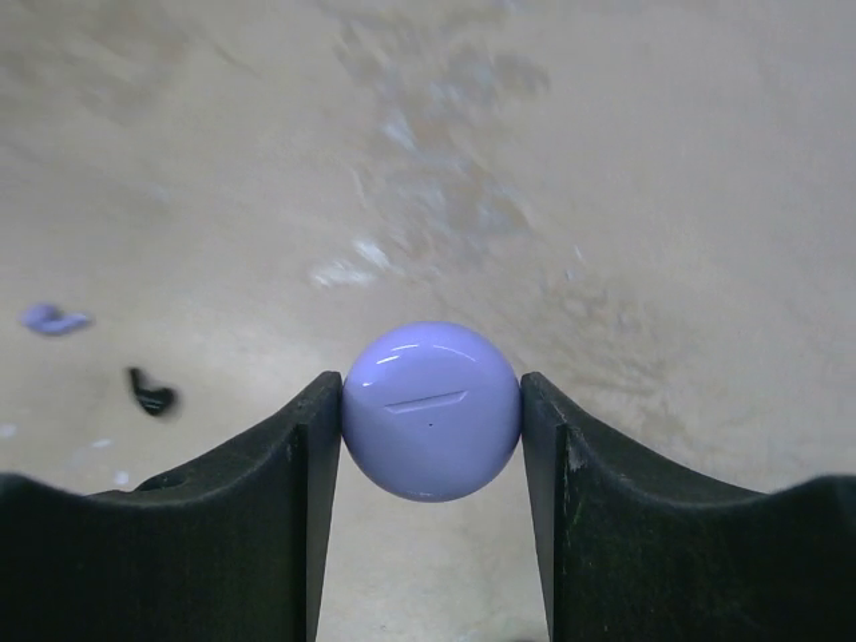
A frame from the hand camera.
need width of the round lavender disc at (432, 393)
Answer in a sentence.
The true width of the round lavender disc at (432, 393) is 4.6 centimeters.
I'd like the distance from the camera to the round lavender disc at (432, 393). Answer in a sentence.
The camera depth at the round lavender disc at (432, 393) is 13.3 centimeters.
